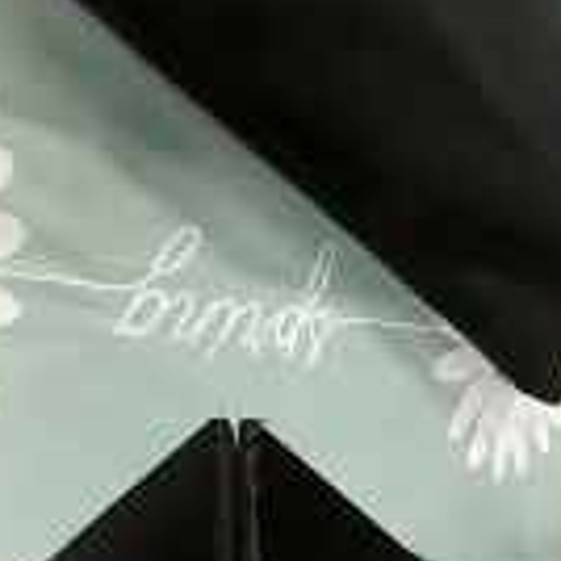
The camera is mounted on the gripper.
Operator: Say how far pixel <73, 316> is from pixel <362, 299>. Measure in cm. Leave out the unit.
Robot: 12.7
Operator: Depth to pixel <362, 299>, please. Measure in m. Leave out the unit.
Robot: 0.374
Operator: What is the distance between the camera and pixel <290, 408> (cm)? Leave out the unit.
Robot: 34.8
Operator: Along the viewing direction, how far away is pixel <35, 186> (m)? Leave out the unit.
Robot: 0.274
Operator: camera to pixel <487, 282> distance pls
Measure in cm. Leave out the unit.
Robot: 40.5
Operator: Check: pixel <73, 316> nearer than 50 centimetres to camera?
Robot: yes
